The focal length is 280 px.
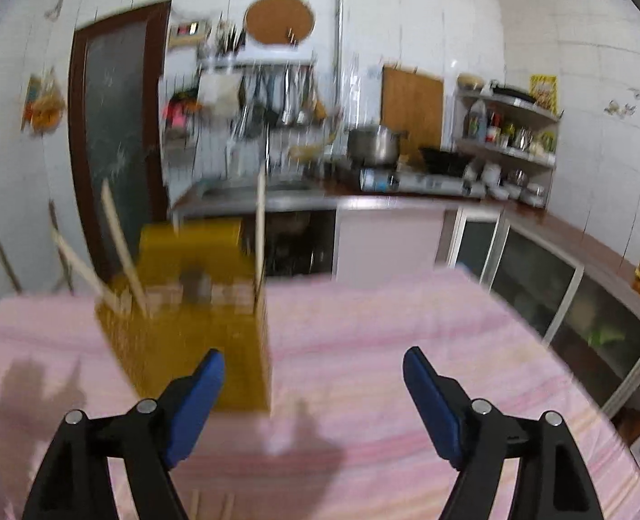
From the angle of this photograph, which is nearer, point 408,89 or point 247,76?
point 247,76

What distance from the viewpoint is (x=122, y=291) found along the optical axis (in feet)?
0.747

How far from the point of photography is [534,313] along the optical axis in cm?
107.1

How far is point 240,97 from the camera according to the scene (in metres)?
1.157

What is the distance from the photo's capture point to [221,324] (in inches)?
7.59

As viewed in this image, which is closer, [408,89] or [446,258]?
[446,258]

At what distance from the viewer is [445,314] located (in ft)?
1.274

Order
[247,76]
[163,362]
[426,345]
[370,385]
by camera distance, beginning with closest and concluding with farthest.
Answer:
1. [163,362]
2. [370,385]
3. [426,345]
4. [247,76]

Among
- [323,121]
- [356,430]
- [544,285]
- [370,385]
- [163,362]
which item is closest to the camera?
[163,362]

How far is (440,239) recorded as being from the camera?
1.270m

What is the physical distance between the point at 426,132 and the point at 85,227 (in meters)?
2.186

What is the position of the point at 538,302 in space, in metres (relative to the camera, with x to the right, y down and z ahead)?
(1.074, 0.190, 1.047)

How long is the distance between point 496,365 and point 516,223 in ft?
3.791

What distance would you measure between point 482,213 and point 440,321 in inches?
41.92

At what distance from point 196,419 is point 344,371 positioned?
0.242 m

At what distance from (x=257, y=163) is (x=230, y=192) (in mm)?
376

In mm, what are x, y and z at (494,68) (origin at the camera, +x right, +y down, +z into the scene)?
(1283, -1427, 1374)

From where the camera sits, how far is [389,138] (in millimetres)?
1090

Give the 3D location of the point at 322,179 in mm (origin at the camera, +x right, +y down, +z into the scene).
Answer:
(11, -384, 1300)

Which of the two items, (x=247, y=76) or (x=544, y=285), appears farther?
(x=247, y=76)

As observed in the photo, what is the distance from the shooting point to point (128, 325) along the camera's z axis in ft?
0.608

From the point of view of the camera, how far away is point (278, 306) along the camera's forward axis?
39.6 centimetres

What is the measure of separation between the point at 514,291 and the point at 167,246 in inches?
59.91
